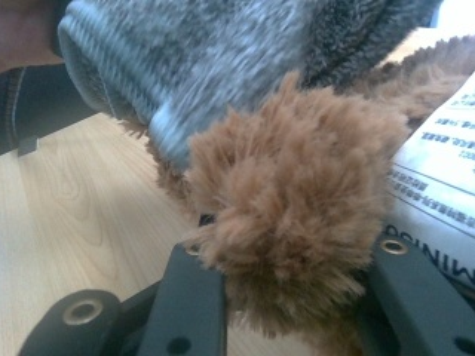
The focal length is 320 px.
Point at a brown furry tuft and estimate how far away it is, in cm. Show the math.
Location: (291, 160)
Endpoints: (247, 322), (312, 91)
Apparent size = √((312 - 247)² + (322 - 91)²) = 240 px
Real size ≈ 5.6 cm
Depth = focal length × real size / apparent size = 320 × 5.6 / 240 = 7.5 cm
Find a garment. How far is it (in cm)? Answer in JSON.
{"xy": [171, 60], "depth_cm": 12.1}
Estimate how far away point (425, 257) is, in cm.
6.8
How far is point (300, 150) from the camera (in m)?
0.072
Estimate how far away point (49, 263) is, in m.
0.223
